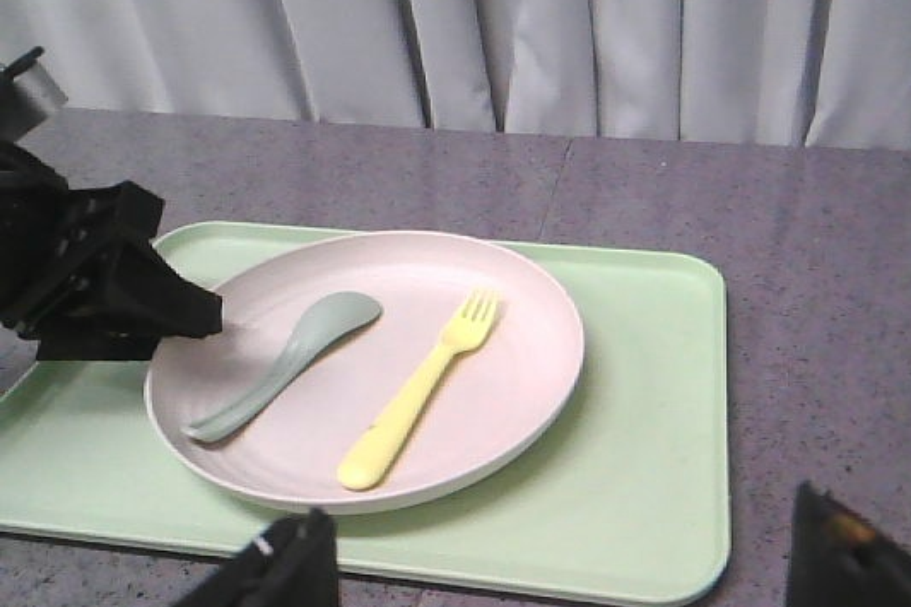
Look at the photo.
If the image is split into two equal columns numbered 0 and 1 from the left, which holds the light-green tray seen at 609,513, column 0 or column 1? column 1
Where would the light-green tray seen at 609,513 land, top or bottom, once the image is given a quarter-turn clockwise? bottom
